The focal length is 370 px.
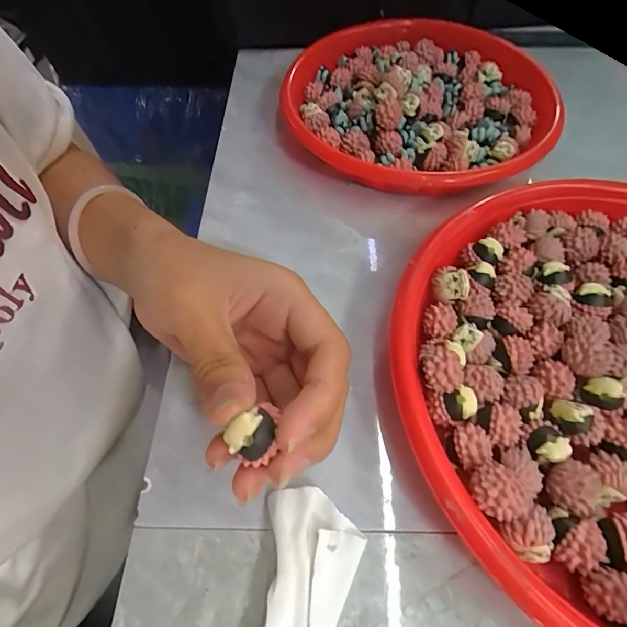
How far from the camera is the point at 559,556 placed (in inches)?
5.50

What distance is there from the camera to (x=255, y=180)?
26.4 cm

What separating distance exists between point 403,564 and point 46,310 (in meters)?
0.222

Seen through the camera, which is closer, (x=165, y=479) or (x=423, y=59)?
(x=165, y=479)

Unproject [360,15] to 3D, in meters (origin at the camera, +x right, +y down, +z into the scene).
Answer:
(0.044, -0.277, 0.340)

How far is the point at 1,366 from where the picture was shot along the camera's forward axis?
7.34 inches

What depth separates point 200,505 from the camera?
16.2cm

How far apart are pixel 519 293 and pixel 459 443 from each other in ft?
0.293

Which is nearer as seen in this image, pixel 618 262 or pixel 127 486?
pixel 618 262

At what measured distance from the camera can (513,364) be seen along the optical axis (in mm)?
176

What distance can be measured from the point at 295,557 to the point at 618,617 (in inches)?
4.52

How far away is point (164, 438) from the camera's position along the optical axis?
0.178 meters

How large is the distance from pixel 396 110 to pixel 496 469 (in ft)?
0.721

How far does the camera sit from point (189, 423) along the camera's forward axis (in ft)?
0.594

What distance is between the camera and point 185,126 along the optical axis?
93.2 cm

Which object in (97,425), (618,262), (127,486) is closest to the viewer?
(618,262)

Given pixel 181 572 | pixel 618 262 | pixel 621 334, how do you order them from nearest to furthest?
pixel 181 572 → pixel 621 334 → pixel 618 262

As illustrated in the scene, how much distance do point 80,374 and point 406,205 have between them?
24.3 centimetres

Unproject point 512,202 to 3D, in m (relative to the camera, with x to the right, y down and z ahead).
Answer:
(0.117, -0.066, 0.216)

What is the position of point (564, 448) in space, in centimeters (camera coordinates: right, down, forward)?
(10.5, 5.7, 15.4)

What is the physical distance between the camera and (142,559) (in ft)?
0.500

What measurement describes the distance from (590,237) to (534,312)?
63mm

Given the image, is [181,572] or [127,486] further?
[127,486]
